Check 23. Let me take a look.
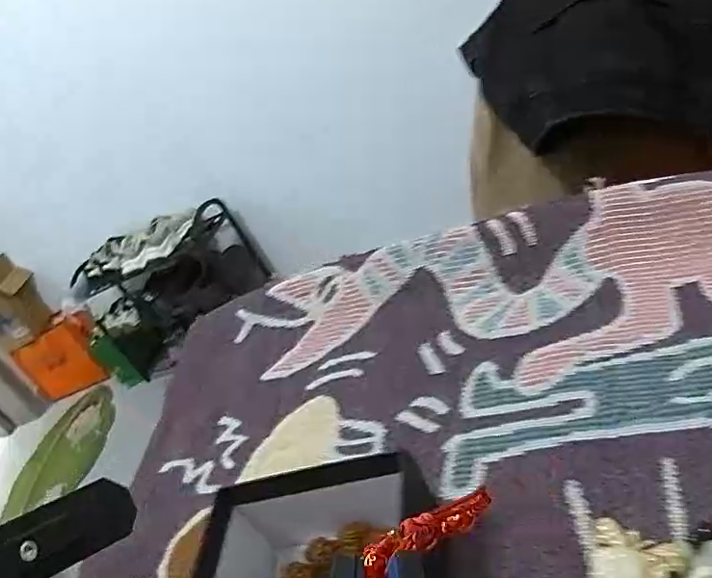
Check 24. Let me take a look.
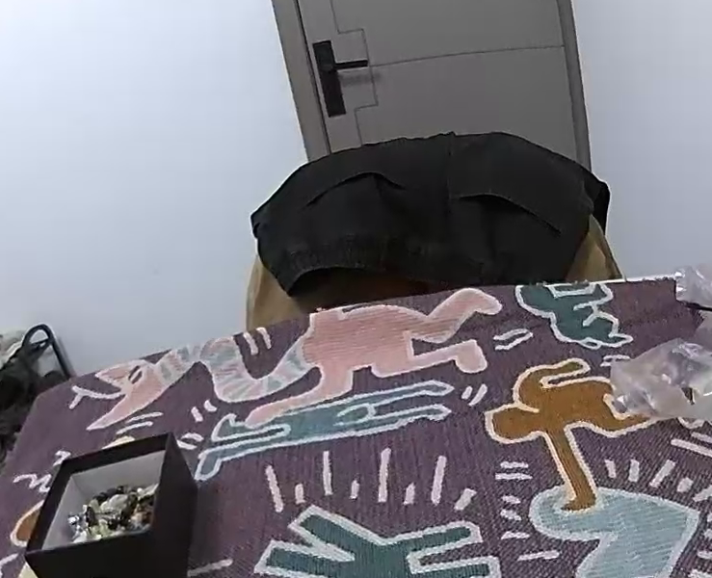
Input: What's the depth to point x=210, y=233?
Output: 73 in
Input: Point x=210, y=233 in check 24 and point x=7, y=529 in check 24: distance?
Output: 58 in
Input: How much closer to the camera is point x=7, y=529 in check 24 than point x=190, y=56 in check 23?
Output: 46 in
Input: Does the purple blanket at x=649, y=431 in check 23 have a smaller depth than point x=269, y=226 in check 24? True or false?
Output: true
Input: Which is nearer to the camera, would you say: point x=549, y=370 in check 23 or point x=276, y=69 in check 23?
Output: point x=549, y=370 in check 23
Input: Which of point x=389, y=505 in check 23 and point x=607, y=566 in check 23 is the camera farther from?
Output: point x=389, y=505 in check 23
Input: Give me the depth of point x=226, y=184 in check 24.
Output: 71 in
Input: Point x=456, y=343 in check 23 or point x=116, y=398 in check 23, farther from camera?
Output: point x=116, y=398 in check 23
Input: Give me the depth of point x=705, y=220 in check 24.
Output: 47 in
